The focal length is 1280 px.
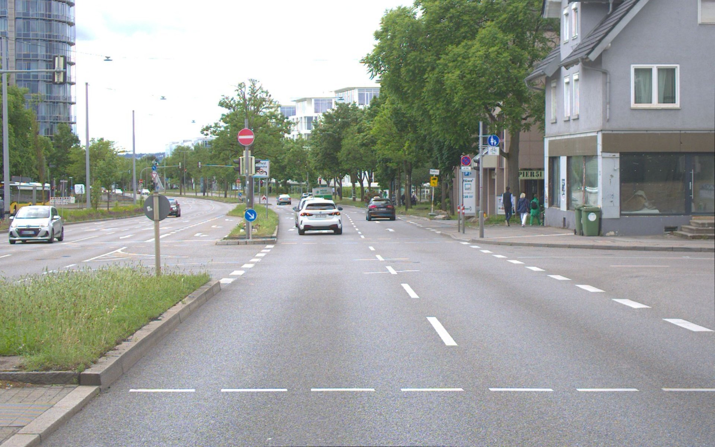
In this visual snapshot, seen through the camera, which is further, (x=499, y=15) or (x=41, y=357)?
(x=499, y=15)

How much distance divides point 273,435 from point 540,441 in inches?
67.2

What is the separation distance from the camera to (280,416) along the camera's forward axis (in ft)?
29.5

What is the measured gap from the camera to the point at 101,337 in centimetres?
1132

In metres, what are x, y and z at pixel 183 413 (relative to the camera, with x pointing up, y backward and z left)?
(-1.37, -9.05, 1.22)

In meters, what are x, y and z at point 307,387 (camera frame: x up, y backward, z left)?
(-1.34, -10.23, 0.38)

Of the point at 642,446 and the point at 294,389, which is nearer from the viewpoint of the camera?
the point at 642,446

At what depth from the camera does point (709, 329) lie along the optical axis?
1524 cm

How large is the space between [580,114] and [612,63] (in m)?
6.64

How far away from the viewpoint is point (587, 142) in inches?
1893

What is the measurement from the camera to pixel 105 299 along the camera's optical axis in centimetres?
1422

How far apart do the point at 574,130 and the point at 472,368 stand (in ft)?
133

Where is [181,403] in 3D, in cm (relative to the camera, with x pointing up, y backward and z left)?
(-140, -970, 132)

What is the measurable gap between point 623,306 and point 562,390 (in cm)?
829

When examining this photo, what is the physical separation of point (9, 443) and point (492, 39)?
52905 mm

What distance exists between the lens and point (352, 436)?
827 centimetres

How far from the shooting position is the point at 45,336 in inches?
443

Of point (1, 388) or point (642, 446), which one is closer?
point (642, 446)

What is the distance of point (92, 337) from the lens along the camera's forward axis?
10965mm

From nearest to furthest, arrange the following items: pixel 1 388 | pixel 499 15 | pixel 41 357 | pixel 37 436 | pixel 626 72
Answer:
pixel 37 436, pixel 1 388, pixel 41 357, pixel 626 72, pixel 499 15

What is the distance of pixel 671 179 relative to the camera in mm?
50520

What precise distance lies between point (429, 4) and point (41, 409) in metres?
57.7

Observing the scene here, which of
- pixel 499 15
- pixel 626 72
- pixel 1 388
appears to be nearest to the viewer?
pixel 1 388
